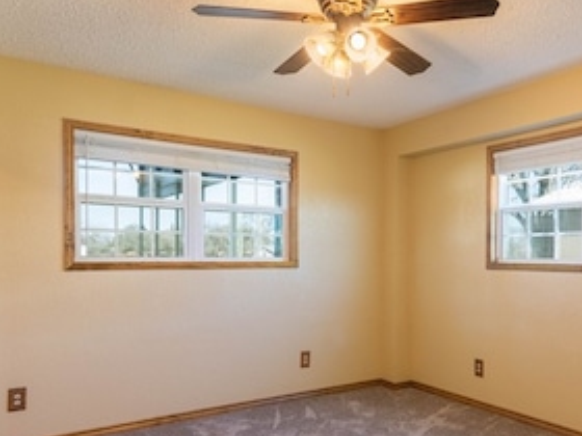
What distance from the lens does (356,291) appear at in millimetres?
4582

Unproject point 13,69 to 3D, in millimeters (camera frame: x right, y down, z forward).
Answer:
(-1574, -843, 3501)

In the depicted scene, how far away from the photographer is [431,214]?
4.46m

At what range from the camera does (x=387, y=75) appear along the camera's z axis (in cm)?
339

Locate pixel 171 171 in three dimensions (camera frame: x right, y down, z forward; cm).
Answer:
(-79, -30, 395)

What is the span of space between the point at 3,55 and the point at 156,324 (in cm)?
184

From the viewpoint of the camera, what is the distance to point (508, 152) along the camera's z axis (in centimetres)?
378

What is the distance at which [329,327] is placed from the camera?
4.43 m

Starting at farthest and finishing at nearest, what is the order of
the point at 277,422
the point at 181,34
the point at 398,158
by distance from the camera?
the point at 398,158 → the point at 277,422 → the point at 181,34

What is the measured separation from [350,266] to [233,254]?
1.03 metres

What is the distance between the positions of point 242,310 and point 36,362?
1337 millimetres

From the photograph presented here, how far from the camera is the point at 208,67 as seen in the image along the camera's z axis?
3.43 meters

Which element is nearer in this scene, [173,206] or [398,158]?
[173,206]

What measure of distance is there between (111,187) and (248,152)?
3.27ft

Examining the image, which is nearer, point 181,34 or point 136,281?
point 181,34

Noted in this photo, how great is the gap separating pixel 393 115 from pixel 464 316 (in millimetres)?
1696

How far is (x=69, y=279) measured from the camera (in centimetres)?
356

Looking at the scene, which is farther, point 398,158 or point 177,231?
point 398,158

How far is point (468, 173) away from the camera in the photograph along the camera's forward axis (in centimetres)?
411

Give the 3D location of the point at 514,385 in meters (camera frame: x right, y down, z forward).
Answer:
(1.60, 1.20, 3.58)

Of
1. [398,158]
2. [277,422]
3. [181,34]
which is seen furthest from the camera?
[398,158]

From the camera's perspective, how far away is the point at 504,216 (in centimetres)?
385

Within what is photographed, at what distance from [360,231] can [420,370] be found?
4.32 ft
